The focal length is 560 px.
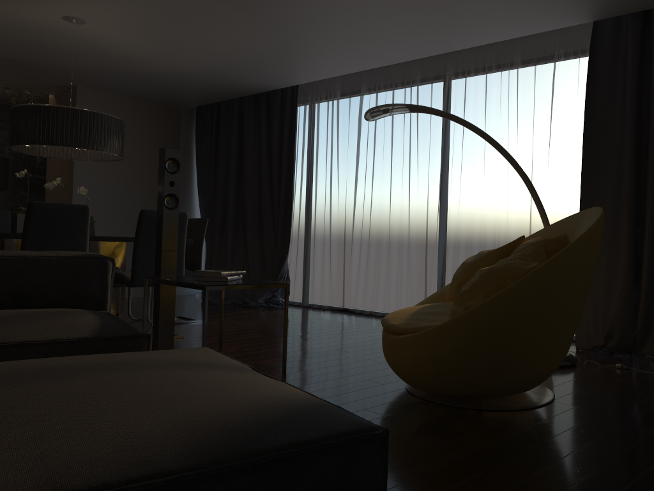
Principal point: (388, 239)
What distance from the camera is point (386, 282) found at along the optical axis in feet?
19.7

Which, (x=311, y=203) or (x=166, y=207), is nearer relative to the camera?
(x=166, y=207)

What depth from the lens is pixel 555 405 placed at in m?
2.78

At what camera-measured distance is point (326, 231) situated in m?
6.49

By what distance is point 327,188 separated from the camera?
21.3ft

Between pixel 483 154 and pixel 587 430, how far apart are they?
338cm

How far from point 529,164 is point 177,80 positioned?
391 centimetres

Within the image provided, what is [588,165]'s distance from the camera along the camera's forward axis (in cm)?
436

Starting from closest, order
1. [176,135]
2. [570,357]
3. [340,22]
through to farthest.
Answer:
[570,357] < [340,22] < [176,135]

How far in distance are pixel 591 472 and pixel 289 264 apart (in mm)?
5264

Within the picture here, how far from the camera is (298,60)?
17.6ft

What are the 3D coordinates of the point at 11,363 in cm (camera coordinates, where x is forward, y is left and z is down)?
(141, 94, 31)

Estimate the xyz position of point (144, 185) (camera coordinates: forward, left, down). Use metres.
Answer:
(7.18, 3.13, -0.70)

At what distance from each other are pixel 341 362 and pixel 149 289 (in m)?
2.16

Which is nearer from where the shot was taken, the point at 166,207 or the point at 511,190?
the point at 166,207

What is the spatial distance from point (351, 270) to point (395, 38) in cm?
255

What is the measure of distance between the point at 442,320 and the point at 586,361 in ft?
5.36

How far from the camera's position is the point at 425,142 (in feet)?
18.7

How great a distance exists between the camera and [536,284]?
2.30 m

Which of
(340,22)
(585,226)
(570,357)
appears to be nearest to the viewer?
(585,226)

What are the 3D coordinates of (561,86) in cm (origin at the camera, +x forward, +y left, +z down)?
(489, -151, -133)

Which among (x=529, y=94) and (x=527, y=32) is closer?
(x=527, y=32)

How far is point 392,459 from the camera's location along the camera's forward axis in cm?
200
